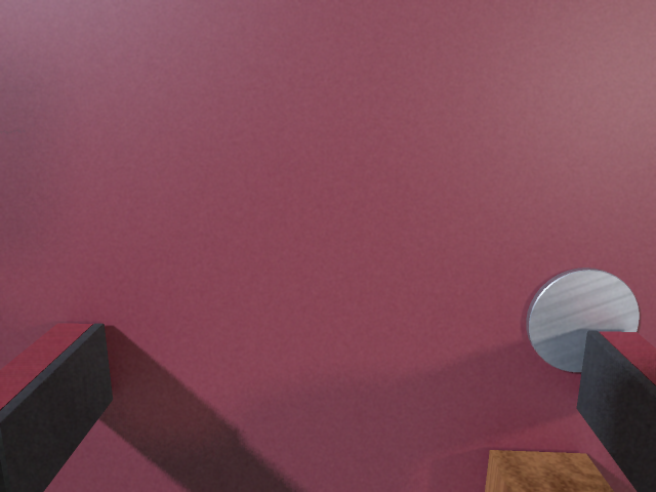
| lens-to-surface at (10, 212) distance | 11 centimeters |
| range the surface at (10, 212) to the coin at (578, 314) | 12 centimeters |
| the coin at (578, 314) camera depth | 11 centimeters |
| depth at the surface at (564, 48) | 10 centimeters |
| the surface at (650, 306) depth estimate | 11 centimeters |
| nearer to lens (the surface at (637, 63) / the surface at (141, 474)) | the surface at (637, 63) |
